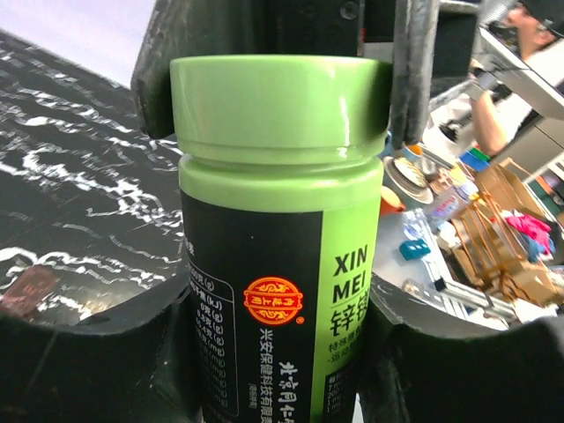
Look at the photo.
Prompt: Is the point at x=320, y=72 nearer to the point the photo was taken from than the point at x=541, y=156? Reply YES or NO.
Response: YES

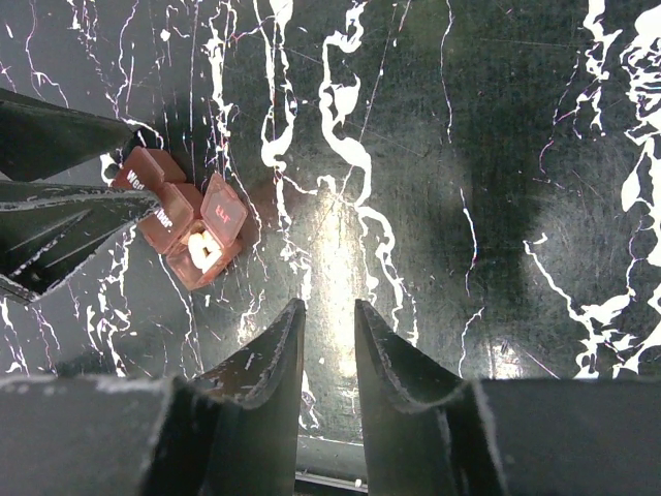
Prompt: Is the point at x=324, y=316 nearer to the point the photo was taken from than the point at x=608, y=70? Reply YES or NO.
Response: NO

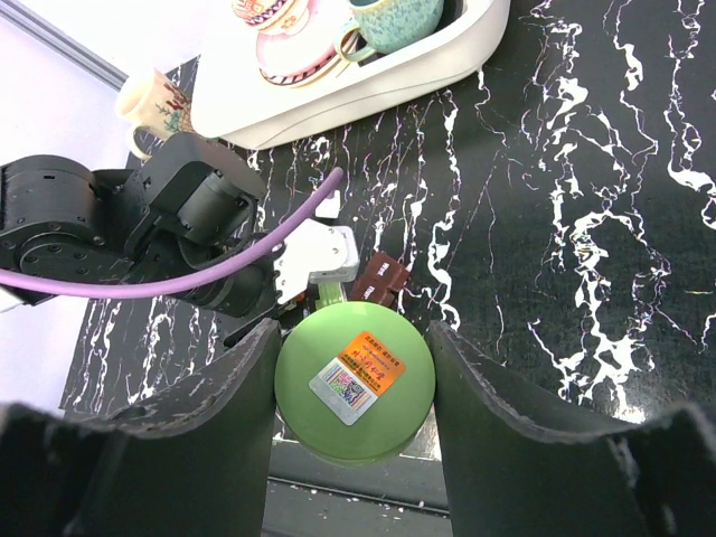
Prompt: Is the point at x=175, y=170 nearer to the point the photo was taken from than the point at x=540, y=429? Reply YES or NO.
Response: NO

